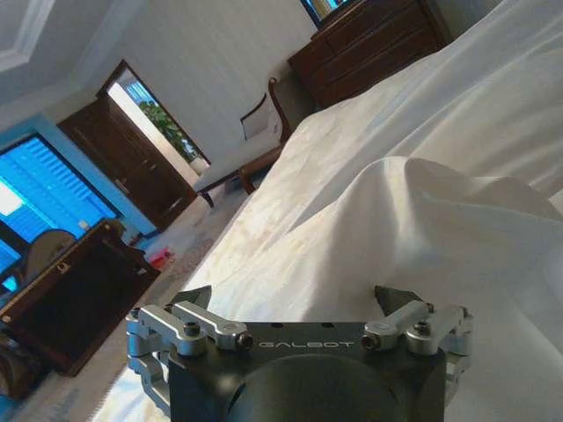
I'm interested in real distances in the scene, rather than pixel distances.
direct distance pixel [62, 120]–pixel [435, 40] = 447 cm
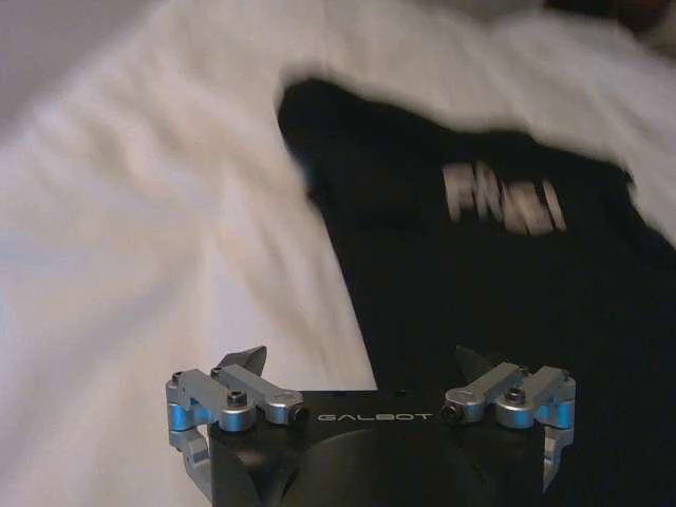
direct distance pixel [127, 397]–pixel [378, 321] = 15 cm
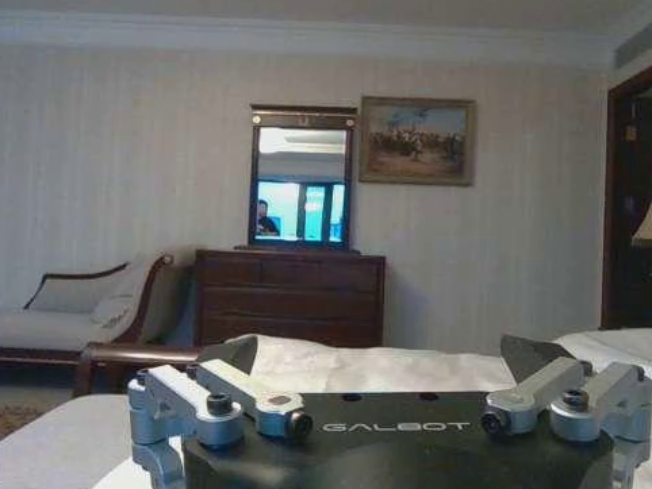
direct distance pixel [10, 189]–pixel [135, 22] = 147 cm
